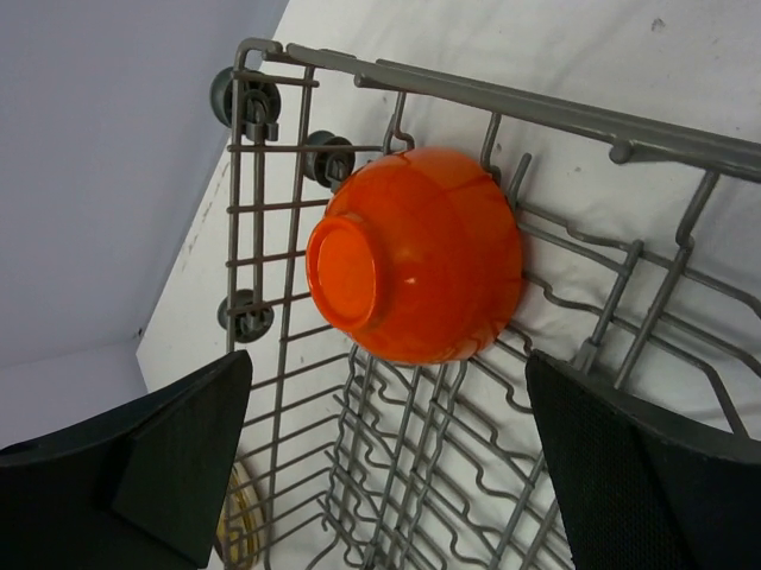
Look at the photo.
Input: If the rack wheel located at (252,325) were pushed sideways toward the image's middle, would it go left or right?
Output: right
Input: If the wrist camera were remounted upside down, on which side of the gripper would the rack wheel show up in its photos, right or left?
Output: right
